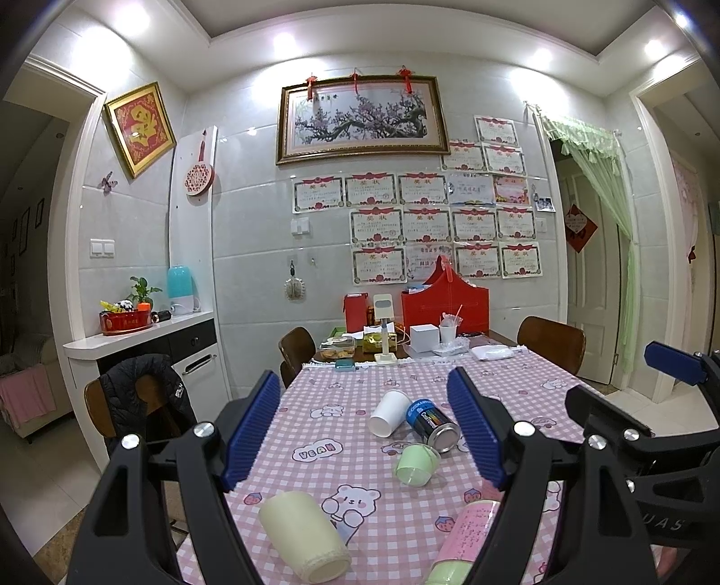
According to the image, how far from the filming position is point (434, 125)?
4.333 feet

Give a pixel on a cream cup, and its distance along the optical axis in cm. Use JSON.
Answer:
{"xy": [304, 536], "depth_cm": 20.6}

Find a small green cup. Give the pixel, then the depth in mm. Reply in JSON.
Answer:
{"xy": [416, 464], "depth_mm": 345}

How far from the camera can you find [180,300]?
1330 millimetres

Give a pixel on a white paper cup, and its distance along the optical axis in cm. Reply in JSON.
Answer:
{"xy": [388, 418], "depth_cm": 49.1}

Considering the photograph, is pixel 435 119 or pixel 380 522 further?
pixel 435 119

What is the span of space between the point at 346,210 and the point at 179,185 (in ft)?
3.740

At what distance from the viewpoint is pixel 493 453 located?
0.070 meters

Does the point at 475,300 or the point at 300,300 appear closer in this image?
the point at 475,300

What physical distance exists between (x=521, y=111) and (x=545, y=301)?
1.266m

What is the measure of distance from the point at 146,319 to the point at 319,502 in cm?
114.2

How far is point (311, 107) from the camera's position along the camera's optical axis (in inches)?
52.68

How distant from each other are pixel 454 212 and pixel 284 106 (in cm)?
120.6

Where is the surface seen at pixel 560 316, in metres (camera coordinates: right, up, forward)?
(1.251, -0.095, 1.421)

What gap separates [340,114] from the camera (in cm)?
133.8

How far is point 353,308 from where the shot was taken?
51.74 inches

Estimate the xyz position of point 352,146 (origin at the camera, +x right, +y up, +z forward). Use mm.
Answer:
(-55, 856, 1360)

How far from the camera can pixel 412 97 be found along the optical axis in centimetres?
130.5

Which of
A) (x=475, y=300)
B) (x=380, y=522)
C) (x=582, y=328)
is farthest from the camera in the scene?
(x=582, y=328)

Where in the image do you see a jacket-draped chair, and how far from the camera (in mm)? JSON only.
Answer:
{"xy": [144, 400], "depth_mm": 713}

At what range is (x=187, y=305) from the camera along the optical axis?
1.375 meters
